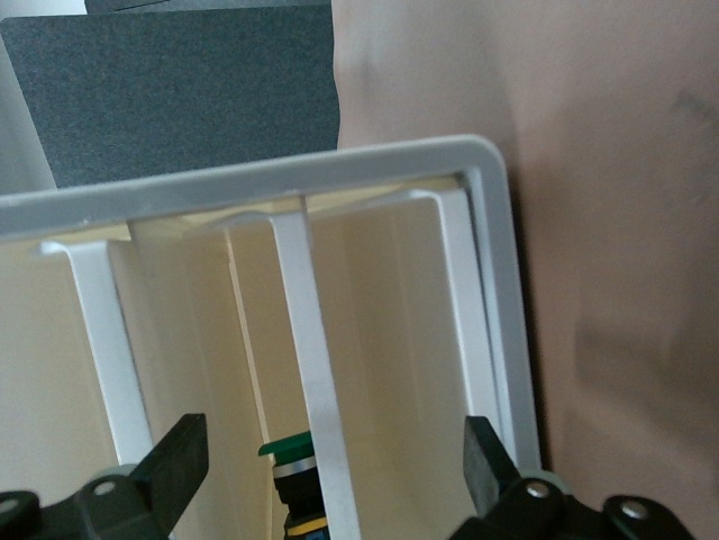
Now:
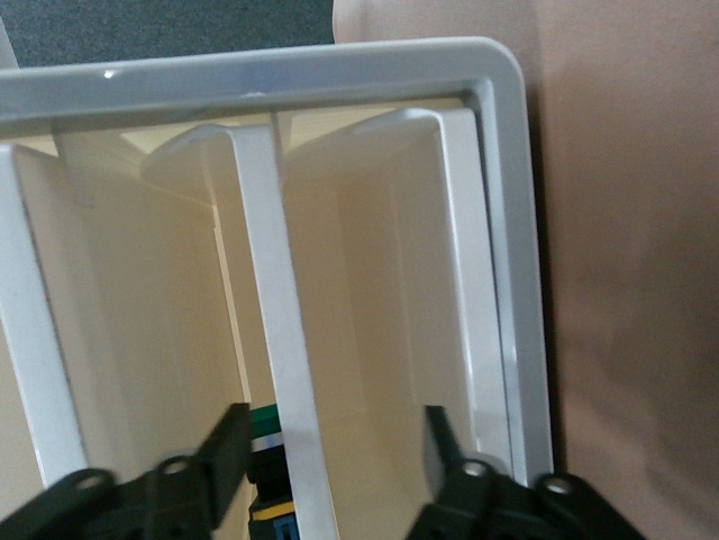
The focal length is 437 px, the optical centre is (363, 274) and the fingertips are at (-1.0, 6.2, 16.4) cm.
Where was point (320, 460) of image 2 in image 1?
[347, 479]
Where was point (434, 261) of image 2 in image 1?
[435, 303]
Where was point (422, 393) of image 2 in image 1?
[427, 409]
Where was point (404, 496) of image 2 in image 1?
[416, 508]
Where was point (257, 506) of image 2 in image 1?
[291, 524]
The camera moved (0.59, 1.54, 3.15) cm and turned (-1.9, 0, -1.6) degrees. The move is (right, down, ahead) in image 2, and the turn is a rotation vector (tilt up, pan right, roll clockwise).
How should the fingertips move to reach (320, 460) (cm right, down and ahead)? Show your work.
Same point in image 1: (347, 479)
Lens distortion: small
Without the rotation = (347, 479) rotated by (1.9, 0, 1.6) degrees = (342, 461)
Disparity in x = 342 - 320 = 22 px
Pixels from centre = 342 - 363 = -21 px
Depth = (focal length * move right - pixels from centre * move ahead) / disparity = (437 * 0.59 - (-21) * 3.15) / 22 = (257.83 - (-66.15)) / 22 = 323.98 / 22 = 14.7 cm
Right of the camera = (x - centre x) * depth / focal length = (320 - 363) * 14.7 / 437 = -1.4 cm
Down from the camera = (y - centre y) * depth / focal length = (460 - 274) * 14.7 / 437 = 6.3 cm
Offset = (right, down, depth) - fingertips = (-1.4, 6.3, 14.7) - (-1.0, 6.2, 16.4) = (-0.4, 0.1, -1.7) cm
Between the fingers? yes
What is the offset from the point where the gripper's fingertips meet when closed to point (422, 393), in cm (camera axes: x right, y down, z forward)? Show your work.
Same point in image 1: (427, 409)
Lens distortion: small, but the shift is too small to rely on once the turn is undone
Estimated depth ≈ 23.3 cm
Right of the camera = (x - centre x) * depth / focal length = (422 - 363) * 23.3 / 437 = 3.1 cm
Down from the camera = (y - centre y) * depth / focal length = (393 - 274) * 23.3 / 437 = 6.3 cm
Offset = (right, down, depth) - fingertips = (3.1, 6.3, 23.3) - (-1.0, 6.2, 16.4) = (4.1, 0.1, 6.9) cm
Between the fingers? no
